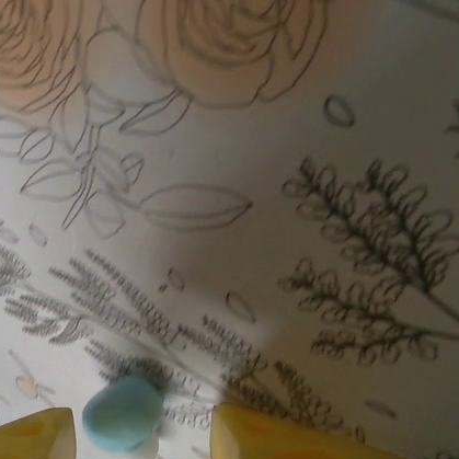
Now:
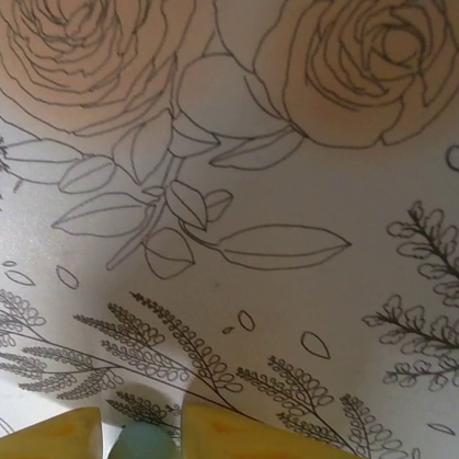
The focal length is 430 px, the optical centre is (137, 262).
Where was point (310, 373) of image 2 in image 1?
[241, 335]
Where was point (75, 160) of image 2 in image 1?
[25, 134]
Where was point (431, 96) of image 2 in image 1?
[297, 47]
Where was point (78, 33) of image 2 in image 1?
[9, 25]
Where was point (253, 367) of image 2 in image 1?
[191, 325]
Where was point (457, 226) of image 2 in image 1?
[351, 184]
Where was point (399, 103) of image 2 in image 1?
[268, 57]
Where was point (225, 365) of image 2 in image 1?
[167, 322]
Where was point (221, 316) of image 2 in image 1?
[155, 273]
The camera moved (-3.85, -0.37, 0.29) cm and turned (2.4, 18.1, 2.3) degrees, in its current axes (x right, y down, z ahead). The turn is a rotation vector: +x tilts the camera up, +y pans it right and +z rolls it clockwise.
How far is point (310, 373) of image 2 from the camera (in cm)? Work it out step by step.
In image 1: (241, 335)
Lens distortion: small
Corrected for the turn = (241, 335) rotated by (-2.4, -18.1, -2.3) degrees = (107, 350)
Parallax in x = 107 − 310 = -203 px
Pixels from centre = 107 − 137 = -30 px
Depth = (focal length × move right − pixels from centre × move ahead) ÷ parallax = (430 × (-3.85) − (-30) × 0.29) ÷ (-203) = (-1655.5 − (-8.7)) ÷ (-203) = -1646.8 ÷ (-203) = 8.1 cm
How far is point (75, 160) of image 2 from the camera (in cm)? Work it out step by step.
In image 1: (25, 134)
Lens distortion: small
Corrected for the turn = (25, 134) rotated by (-2.4, -18.1, -2.3) degrees = (-142, 144)
Parallax in x = -142 − 75 = -217 px
Pixels from centre = -142 − 137 = -279 px
Depth = (focal length × move right − pixels from centre × move ahead) ÷ parallax = (430 × (-3.85) − (-279) × 0.29) ÷ (-217) = (-1655.5 − (-80.91)) ÷ (-217) = -1574.59 ÷ (-217) = 7.3 cm
